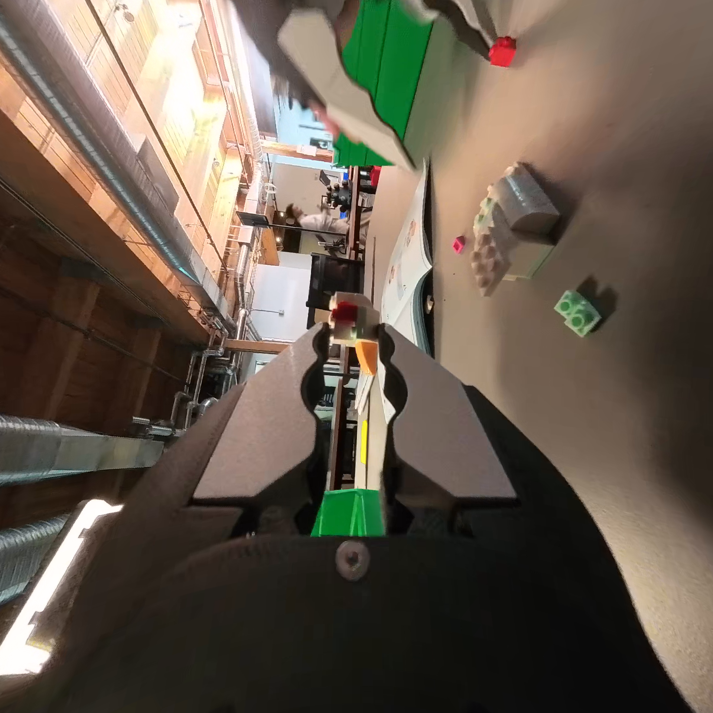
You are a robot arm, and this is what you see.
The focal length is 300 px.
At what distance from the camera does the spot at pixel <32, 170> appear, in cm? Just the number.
202.6
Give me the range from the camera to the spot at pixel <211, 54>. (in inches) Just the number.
195.4
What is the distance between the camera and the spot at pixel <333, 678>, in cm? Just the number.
3.9
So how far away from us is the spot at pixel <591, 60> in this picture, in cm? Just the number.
10.8
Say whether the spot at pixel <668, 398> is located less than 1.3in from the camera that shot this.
no
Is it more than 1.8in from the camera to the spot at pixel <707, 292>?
yes
